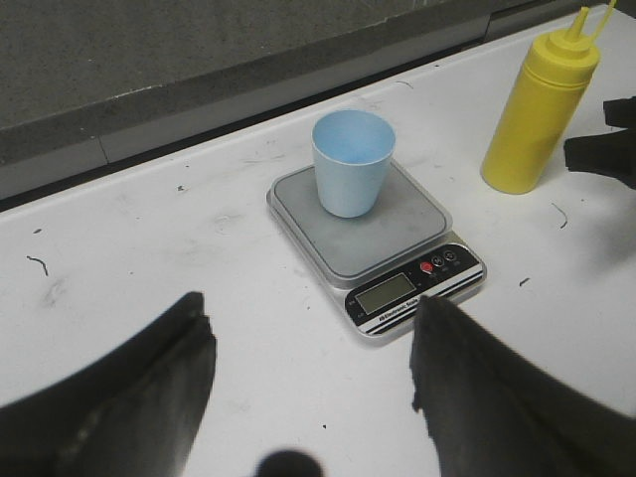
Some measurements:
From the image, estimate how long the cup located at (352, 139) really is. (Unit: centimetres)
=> 10.0
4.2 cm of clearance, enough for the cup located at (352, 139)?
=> no
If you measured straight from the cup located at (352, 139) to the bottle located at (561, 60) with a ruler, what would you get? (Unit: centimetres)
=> 19.9
